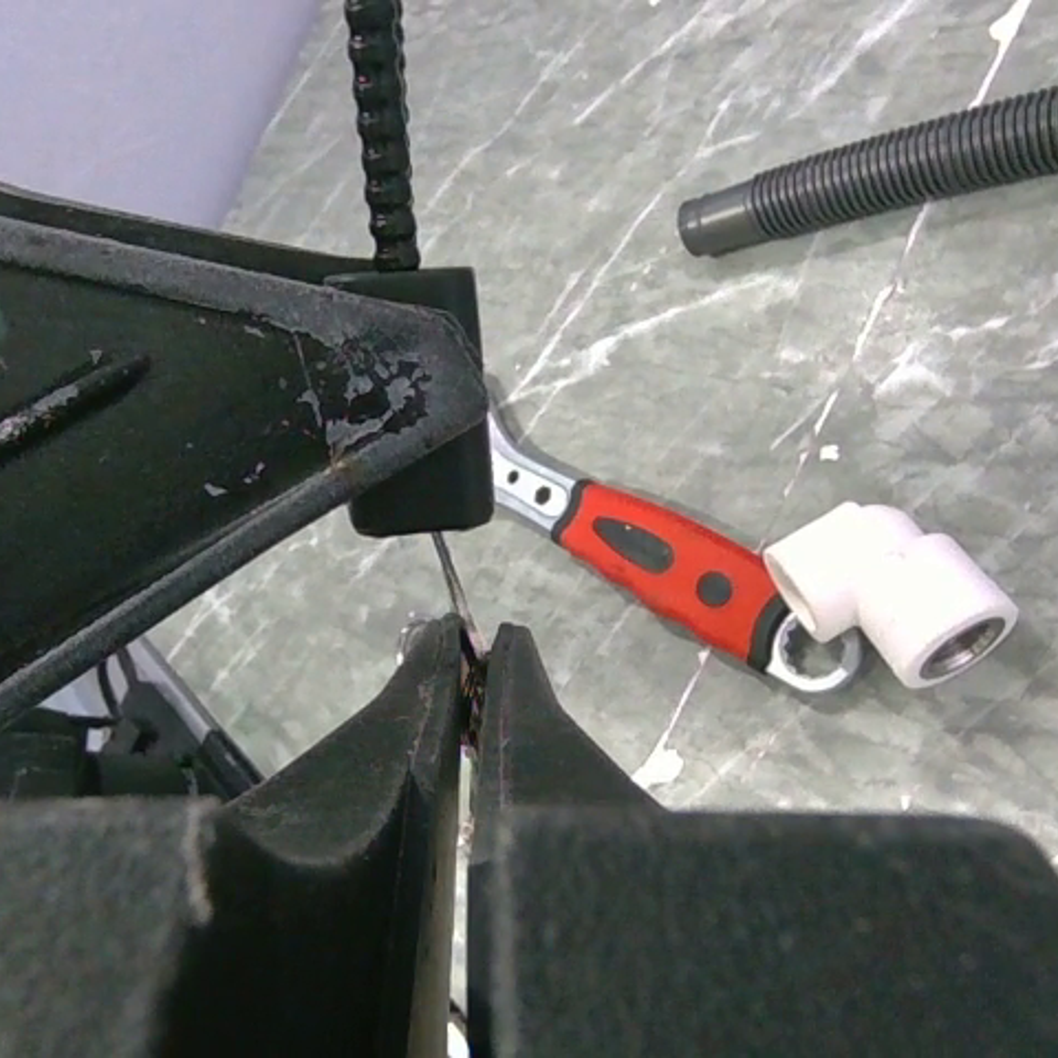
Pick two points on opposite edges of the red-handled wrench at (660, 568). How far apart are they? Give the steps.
True span ≈ 3.5 cm
Endpoints: (642, 603), (687, 517)
Span in the image = sqrt((687 - 642)^2 + (603 - 517)^2) = 97 px
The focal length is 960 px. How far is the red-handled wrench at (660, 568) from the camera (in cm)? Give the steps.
Distance from the camera = focal length * true span / span in the image = 960 * 3.5 / 97 = 34.6 cm
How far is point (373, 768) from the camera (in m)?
0.087
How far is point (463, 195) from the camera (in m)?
0.508
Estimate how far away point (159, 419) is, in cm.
10.0
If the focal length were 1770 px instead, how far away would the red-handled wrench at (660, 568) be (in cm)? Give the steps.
Distance from the camera = focal length * true span / span in the image = 1770 * 3.5 / 97 = 63.9 cm
